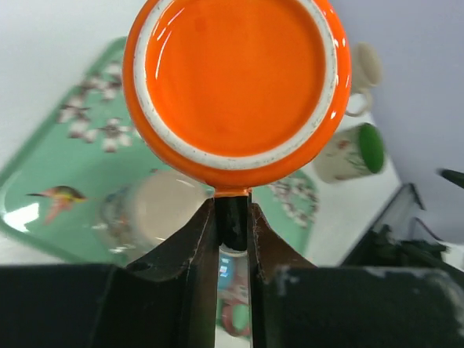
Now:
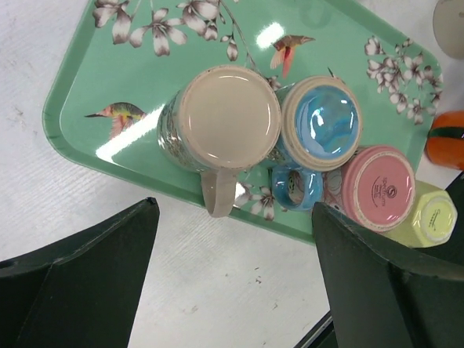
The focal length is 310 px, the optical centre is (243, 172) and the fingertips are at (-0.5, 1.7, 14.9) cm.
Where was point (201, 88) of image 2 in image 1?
[152, 185]
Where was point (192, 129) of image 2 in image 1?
[144, 215]
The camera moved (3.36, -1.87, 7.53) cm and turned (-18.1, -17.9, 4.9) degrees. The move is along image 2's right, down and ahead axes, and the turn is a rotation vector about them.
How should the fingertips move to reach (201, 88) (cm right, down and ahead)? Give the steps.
Match in image 1: (152, 185)
Lens distortion: small
Corrected for the turn = (152, 185) rotated by (18.1, 17.9, -4.9) degrees = (248, 89)
Disparity in x = 248 - 201 = 47 px
Pixels from centre = 248 - 243 = 5 px
Depth = (focal length * move right - pixels from centre * move ahead) / disparity = (310 * 3.36 - 5 * 7.53) / 47 = (1041.6 - 37.65) / 47 = 1003.95 / 47 = 21.4 cm
Right of the camera = (x - centre x) * depth / focal length = (201 - 243) * 21.4 / 310 = -2.9 cm
Down from the camera = (y - centre y) * depth / focal length = (88 - 172) * 21.4 / 310 = -5.8 cm
From the fingertips = (right, down, depth) - fingertips = (-2.9, -5.8, 21.4) - (-0.5, 1.7, 14.9) = (-2.4, -7.5, 6.5) cm
Would the fingertips close on that exact spot? no
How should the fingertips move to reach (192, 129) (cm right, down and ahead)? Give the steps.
Match in image 1: (144, 215)
Lens distortion: small
Corrected for the turn = (144, 215) rotated by (18.1, 17.9, -4.9) degrees = (244, 120)
Disparity in x = 244 - 192 = 52 px
Pixels from centre = 244 - 243 = 1 px
Depth = (focal length * move right - pixels from centre * move ahead) / disparity = (310 * 3.36 - 1 * 7.53) / 52 = (1041.6 - 7.53) / 52 = 1034.07 / 52 = 19.9 cm
Right of the camera = (x - centre x) * depth / focal length = (192 - 243) * 19.9 / 310 = -3.3 cm
Down from the camera = (y - centre y) * depth / focal length = (129 - 172) * 19.9 / 310 = -2.8 cm
From the fingertips = (right, down, depth) - fingertips = (-3.3, -2.8, 19.9) - (-0.5, 1.7, 14.9) = (-2.8, -4.5, 5.0) cm
Would the fingertips close on that exact spot? no
